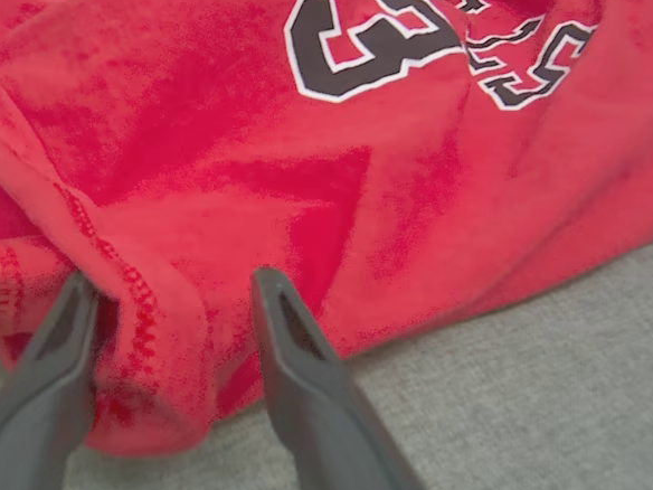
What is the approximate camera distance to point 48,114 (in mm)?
155

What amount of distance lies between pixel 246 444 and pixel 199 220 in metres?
0.060

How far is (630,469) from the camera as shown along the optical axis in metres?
0.135

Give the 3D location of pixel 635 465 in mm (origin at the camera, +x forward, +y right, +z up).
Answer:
(136, 66, -49)

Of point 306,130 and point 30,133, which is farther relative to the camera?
point 306,130

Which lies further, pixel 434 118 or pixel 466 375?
pixel 434 118

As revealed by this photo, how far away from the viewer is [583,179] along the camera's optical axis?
187mm

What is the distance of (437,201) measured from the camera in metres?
0.173

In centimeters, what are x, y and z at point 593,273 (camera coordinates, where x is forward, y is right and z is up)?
(17.9, 7.5, -0.8)

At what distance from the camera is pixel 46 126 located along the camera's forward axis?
0.154m

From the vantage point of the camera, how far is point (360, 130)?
0.178 m

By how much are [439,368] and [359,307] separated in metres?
0.024

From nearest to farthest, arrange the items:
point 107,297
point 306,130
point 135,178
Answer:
point 107,297 < point 135,178 < point 306,130

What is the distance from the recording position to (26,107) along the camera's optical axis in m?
0.154

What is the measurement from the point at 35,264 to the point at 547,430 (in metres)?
0.117

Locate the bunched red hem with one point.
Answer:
(152, 385)

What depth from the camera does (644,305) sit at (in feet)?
0.558

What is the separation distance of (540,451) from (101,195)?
0.420 ft
